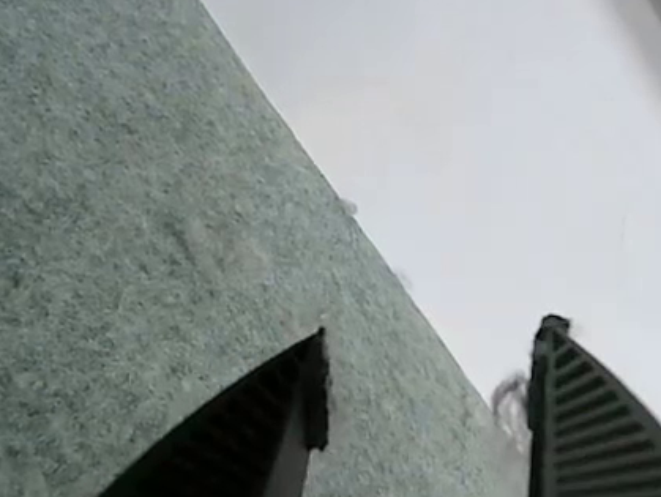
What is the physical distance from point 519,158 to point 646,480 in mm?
367

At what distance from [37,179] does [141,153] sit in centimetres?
6.5

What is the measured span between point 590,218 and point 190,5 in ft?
0.91

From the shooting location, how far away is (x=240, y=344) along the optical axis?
0.31 metres

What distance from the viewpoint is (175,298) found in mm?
295

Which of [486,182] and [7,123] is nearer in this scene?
[7,123]

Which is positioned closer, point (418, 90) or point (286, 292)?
point (286, 292)

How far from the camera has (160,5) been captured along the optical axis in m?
0.41

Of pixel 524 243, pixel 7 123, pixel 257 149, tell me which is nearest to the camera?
pixel 7 123

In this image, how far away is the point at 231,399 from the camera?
11.2 cm

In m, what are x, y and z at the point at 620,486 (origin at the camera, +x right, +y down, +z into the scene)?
(0.035, 0.029, 0.086)

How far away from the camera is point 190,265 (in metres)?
0.31

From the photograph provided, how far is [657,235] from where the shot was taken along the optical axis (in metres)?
0.43

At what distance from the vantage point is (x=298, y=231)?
0.41 meters

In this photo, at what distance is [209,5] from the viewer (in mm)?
455

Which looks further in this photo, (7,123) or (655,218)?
(655,218)

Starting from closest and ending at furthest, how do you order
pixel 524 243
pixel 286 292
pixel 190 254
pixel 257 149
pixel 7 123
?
pixel 7 123
pixel 190 254
pixel 286 292
pixel 257 149
pixel 524 243

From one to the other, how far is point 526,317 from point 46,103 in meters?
0.32

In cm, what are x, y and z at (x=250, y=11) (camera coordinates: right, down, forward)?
(-5.0, -14.8, 44.9)

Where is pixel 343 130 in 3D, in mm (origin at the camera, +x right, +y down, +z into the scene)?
(8, -76, 459)

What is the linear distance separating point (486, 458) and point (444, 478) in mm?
68

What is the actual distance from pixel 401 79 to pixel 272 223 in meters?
0.13

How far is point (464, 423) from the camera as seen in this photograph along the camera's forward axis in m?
0.45
